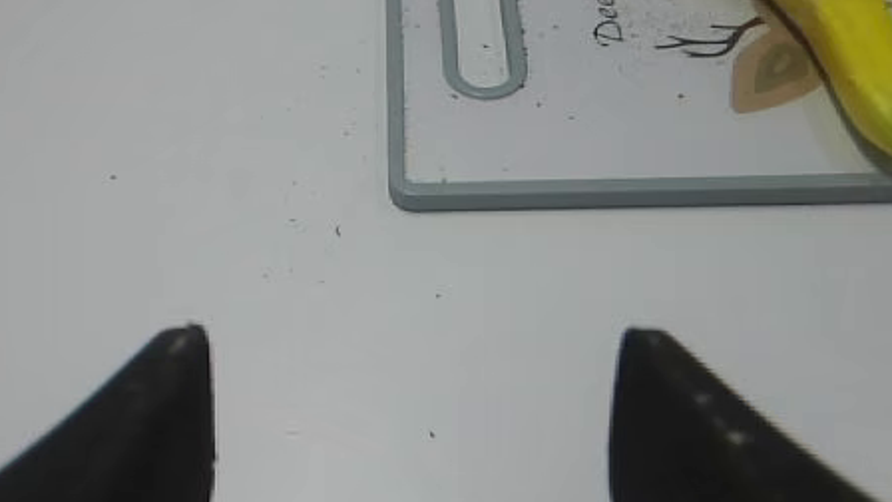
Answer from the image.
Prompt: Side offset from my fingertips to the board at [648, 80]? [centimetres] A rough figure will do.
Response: 11 centimetres to the right, more or less.

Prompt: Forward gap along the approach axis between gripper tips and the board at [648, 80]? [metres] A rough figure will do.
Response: 0.34 metres ahead.

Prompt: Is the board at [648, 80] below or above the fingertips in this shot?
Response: In the shot, the board at [648, 80] is above the fingertips.

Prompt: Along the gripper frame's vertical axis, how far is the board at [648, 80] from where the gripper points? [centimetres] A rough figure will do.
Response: Move 6 centimetres down.

